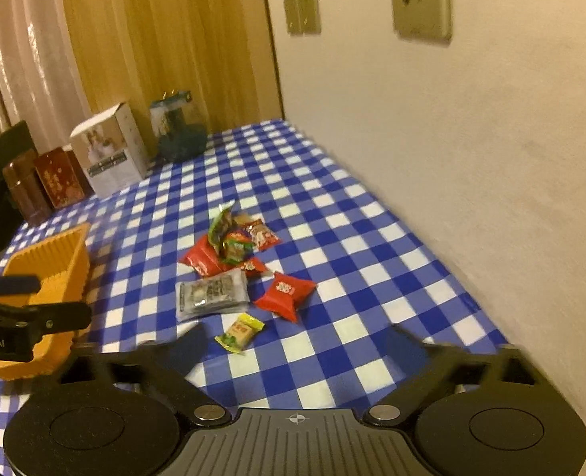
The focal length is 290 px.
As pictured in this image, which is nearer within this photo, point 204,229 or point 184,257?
point 184,257

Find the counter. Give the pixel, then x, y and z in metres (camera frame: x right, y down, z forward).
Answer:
(337, 226), at (0.061, -0.015, 0.403)

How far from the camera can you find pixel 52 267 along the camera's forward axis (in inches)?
16.26

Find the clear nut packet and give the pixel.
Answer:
(214, 294)

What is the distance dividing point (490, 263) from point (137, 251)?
1.571ft

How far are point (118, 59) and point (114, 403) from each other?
0.797 m

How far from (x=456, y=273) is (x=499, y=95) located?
0.659ft

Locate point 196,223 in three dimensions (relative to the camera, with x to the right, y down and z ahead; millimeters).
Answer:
(-155, -25, 462)

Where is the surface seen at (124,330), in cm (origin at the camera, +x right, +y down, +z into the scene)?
(-20.7, 11.1, 31.2)

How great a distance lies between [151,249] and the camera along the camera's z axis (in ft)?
1.408

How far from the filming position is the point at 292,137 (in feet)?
2.196

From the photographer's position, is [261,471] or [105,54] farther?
[105,54]

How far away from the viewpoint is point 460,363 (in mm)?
70

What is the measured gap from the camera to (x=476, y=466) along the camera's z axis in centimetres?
3.4

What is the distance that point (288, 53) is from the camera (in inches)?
23.68

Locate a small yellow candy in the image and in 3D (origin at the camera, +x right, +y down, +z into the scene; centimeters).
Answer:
[240, 333], at (-5.2, 9.3, 28.0)

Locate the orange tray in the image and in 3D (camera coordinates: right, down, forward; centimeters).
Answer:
(48, 266), at (-44.8, 4.4, 41.0)

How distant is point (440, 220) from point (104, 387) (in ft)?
1.113

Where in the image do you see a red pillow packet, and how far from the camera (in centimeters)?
(286, 296), 29.3 centimeters

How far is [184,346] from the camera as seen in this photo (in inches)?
3.99

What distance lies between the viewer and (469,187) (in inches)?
9.87

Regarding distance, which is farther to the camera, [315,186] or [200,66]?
[200,66]
